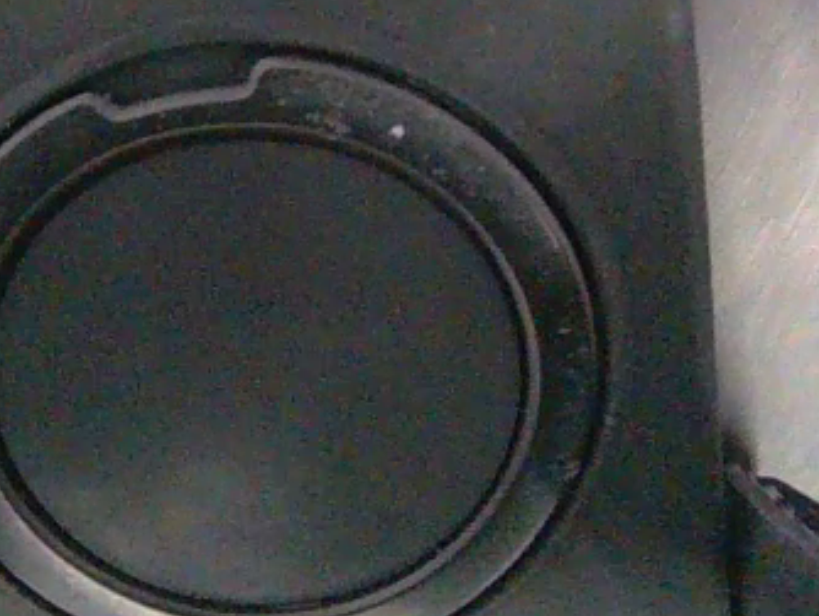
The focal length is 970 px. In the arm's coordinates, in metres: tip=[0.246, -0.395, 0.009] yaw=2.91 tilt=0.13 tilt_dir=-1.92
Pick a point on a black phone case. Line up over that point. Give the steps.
Black phone case: at (253, 89)
Going straight down, the gripper lands at: (308, 526)
Error right in the image ~ -0.004 m
Error up in the image ~ 0.047 m
Image right, in the arm's axes = (cos(yaw), sin(yaw)) = (cos(2.91), sin(2.91)) = (-0.973, 0.230)
Image up, in the arm's axes = (-sin(yaw), cos(yaw)) = (-0.230, -0.973)
Move = error right * image right + error up * image up = -0.004 * (-0.973, 0.230) + 0.047 * (-0.230, -0.973) = (-0.007, -0.047) m
Goal = tip + move = (0.246, -0.395) + (-0.007, -0.047) = (0.239, -0.442) m
Distance to move = sqrt((-0.007)**2 + (-0.047)**2) = 0.048 m
Already lined up (within 0.02 m)? 0.048 >= 0.02, so no
